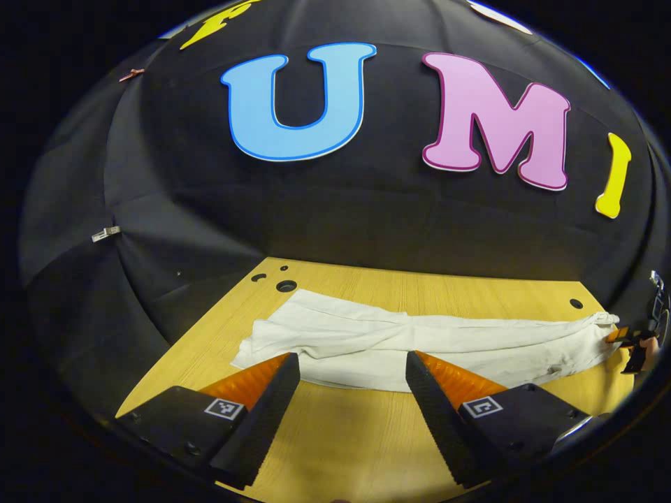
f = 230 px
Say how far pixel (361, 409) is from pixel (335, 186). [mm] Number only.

461

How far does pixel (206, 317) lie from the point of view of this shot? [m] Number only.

0.451

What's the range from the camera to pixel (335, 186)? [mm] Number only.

446

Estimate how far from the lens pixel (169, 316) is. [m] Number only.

0.574

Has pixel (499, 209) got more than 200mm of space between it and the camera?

yes

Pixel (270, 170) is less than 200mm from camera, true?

no

